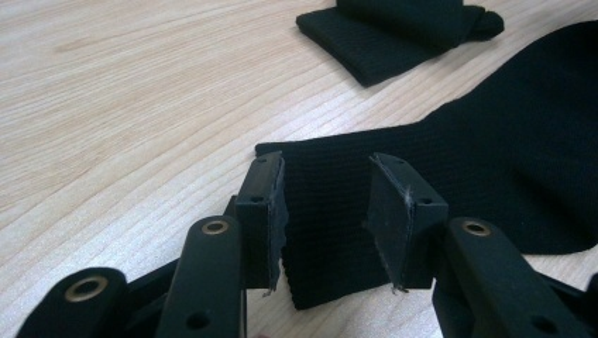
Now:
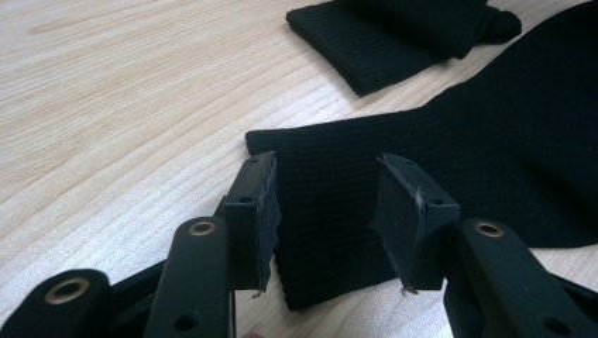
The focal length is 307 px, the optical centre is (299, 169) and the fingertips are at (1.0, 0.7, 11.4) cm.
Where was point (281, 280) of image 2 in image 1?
[288, 281]
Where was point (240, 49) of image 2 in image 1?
[250, 67]
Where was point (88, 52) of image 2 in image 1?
[109, 69]
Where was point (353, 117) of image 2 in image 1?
[355, 131]
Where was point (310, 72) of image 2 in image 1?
[316, 88]
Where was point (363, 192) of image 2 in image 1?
[364, 200]
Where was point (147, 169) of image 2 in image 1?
[164, 178]
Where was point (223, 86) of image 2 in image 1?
[234, 101]
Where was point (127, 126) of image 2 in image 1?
[145, 138]
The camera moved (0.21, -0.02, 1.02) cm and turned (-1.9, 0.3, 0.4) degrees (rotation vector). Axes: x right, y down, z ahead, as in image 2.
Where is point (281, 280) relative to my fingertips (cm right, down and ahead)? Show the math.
Match in image 1: (288, 281)
Lens distortion: small
Corrected for the turn = (288, 281) rotated by (1.9, -0.3, -0.4) degrees = (287, 270)
Disparity in y = 270 - 280 = -10 px
Pixels from centre = 270 - 169 = 101 px
Depth = (focal length * move down - pixels from centre * move ahead) / disparity = (307 * (-0.02) - 101 * 1.02) / (-10) = (-6.14 - 103.02) / (-10) = -109.16 / (-10) = 10.9 cm
Right of the camera = (x - centre x) * depth / focal length = (281 - 299) * 10.9 / 307 = -0.6 cm
Down from the camera = (y - centre y) * depth / focal length = (280 - 169) * 10.9 / 307 = 3.9 cm
From the fingertips = (right, down, depth) - fingertips = (-0.6, 3.9, 10.9) - (1.0, 0.7, 11.4) = (-1.6, 3.2, -0.5) cm
Between the fingers? no
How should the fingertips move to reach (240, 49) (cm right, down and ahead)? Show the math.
Match in image 1: (250, 67)
Lens distortion: small
Corrected for the turn = (250, 67) rotated by (1.9, -0.3, -0.4) degrees = (247, 56)
Disparity in x = 247 - 240 = 7 px, too small to triangulate
Estimated depth: about 17.4 cm
Right of the camera = (x - centre x) * depth / focal length = (240 - 299) * 17.4 / 307 = -3.3 cm
Down from the camera = (y - centre y) * depth / focal length = (49 - 169) * 17.4 / 307 = -6.8 cm
From the fingertips = (right, down, depth) - fingertips = (-3.3, -6.8, 17.4) - (1.0, 0.7, 11.4) = (-4.3, -7.5, 6.0) cm
Between the fingers? no
